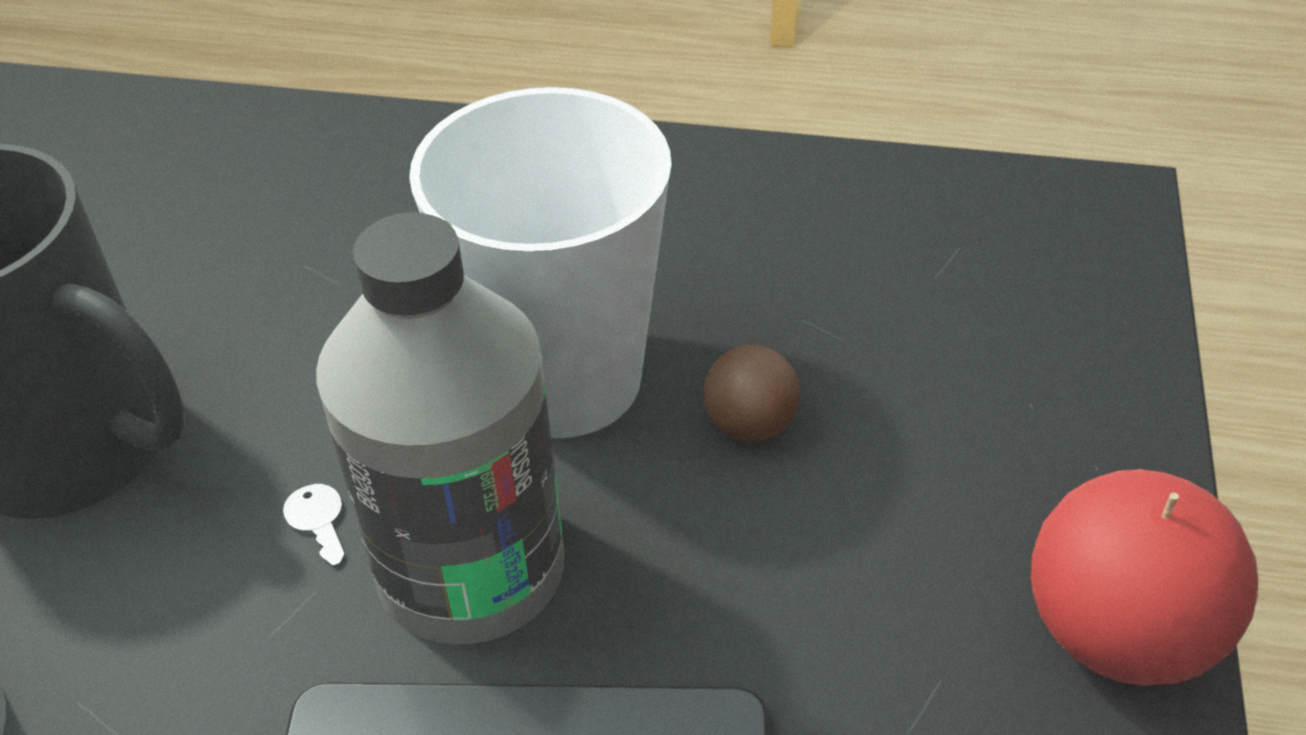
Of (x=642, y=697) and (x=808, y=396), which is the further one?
(x=808, y=396)

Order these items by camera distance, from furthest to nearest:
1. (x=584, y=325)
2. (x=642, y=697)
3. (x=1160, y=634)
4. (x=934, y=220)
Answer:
1. (x=934, y=220)
2. (x=584, y=325)
3. (x=642, y=697)
4. (x=1160, y=634)

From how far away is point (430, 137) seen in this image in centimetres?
49.9

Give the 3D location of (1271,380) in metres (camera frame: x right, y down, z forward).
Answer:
(0.622, 0.013, 1.390)

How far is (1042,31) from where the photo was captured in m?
1.830

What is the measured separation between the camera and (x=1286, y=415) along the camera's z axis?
1357 millimetres

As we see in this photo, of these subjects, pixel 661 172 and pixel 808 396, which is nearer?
pixel 661 172

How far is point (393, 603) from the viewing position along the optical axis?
1.567 feet

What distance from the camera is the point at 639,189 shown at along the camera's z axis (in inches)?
20.49

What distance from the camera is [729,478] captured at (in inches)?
20.83

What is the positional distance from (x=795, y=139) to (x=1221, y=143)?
116.8cm

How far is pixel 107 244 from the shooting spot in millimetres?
632

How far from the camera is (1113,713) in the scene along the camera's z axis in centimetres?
45.7

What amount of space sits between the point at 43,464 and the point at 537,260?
202 mm

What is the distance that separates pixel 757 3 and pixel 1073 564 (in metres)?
1.561

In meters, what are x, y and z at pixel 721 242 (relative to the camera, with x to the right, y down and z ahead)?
(0.031, -0.057, 0.624)

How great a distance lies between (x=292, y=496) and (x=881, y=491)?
0.223 m
